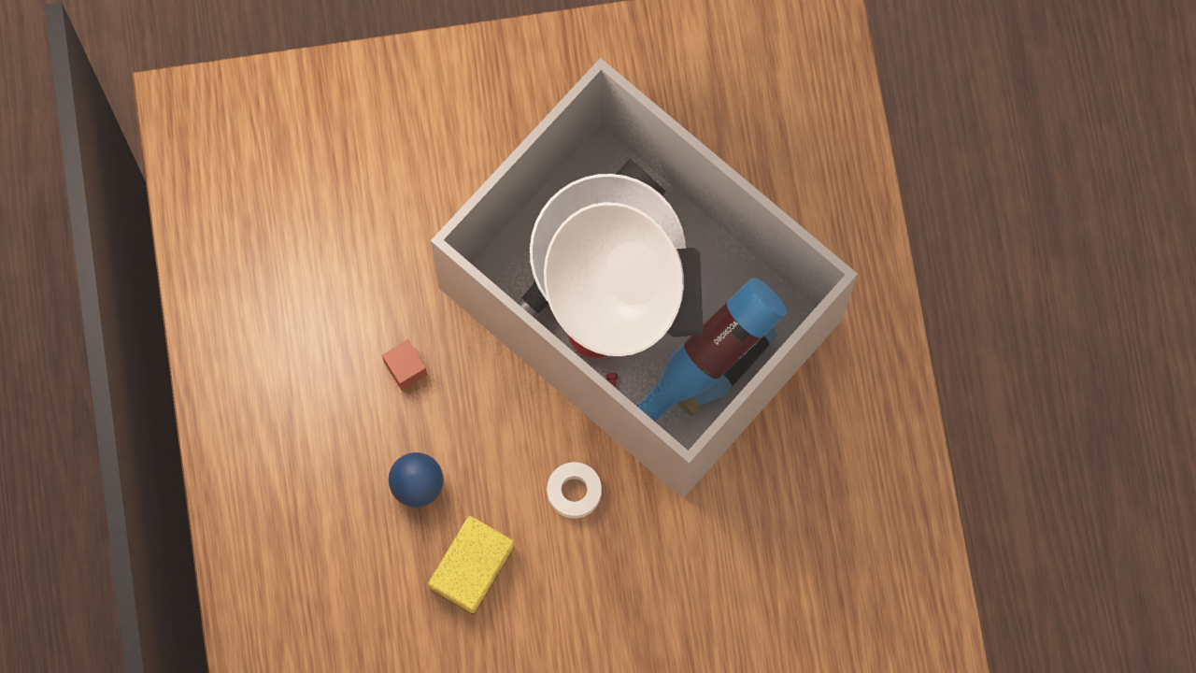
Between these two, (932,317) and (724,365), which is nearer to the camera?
(724,365)

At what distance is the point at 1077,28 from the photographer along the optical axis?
482.5 cm

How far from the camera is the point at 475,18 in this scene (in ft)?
15.825

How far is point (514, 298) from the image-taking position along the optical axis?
390.7 cm

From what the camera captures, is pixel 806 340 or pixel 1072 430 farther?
pixel 1072 430

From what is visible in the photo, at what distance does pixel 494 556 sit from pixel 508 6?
1.287 metres

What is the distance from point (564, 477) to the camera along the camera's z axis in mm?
3838

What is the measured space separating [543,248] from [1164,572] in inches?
51.39

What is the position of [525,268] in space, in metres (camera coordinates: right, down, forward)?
(-0.090, -0.084, 3.916)

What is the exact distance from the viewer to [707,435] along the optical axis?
3.646m

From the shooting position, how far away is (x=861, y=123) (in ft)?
13.012

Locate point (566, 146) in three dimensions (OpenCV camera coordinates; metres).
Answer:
(-0.038, -0.234, 3.890)

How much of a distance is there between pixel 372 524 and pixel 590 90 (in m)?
0.589

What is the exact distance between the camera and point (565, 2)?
190.17 inches

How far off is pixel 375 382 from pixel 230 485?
0.710 feet

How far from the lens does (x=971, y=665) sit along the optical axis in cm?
380.6
